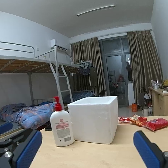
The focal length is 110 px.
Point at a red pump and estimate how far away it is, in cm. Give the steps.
Position in the image: (61, 124)
Opposite edges: (50, 123), (70, 119)
Size in the image = √((70 - 50)² + (123 - 119)²) = 20 px
Real size ≈ 7.8 cm
Distance = focal length × real size / size in the image = 110 × 7.8 / 20 = 42.9 cm
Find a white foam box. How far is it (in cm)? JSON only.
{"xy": [93, 119], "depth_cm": 39.7}
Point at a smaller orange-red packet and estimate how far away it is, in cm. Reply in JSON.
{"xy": [138, 119], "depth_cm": 53.3}
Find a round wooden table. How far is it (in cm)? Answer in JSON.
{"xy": [105, 165], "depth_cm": 27.7}
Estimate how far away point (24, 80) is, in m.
2.42
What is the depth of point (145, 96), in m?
2.86
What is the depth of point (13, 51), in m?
2.05
